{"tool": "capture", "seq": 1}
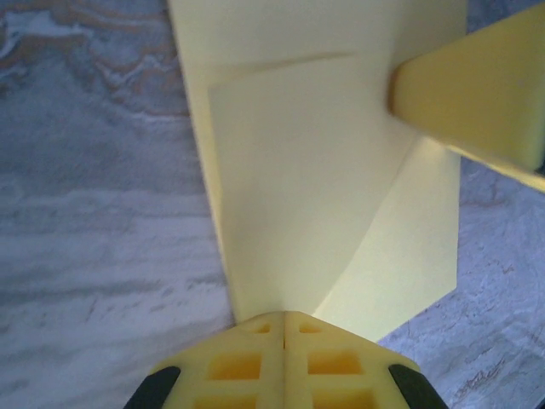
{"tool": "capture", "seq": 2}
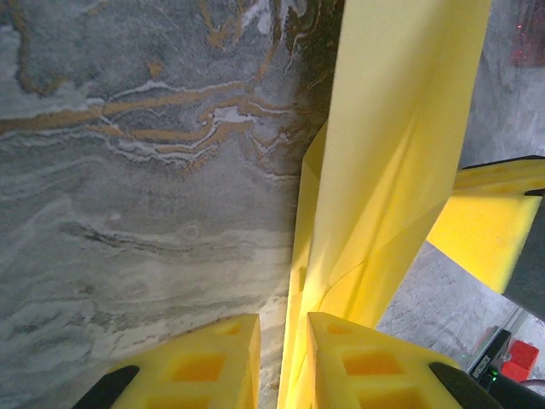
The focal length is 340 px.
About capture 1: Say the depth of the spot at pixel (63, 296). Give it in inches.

approximately 2.5 inches

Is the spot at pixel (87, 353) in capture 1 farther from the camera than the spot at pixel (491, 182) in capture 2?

no

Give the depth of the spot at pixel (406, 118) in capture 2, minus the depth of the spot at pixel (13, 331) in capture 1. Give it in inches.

2.1 inches

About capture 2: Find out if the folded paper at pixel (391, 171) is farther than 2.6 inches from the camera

yes

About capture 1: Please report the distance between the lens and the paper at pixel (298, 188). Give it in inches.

approximately 3.4 inches

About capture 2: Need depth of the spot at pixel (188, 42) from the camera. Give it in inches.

approximately 2.5 inches

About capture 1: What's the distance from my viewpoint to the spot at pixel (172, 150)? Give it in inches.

approximately 2.7 inches

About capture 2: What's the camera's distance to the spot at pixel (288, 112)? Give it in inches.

approximately 3.4 inches

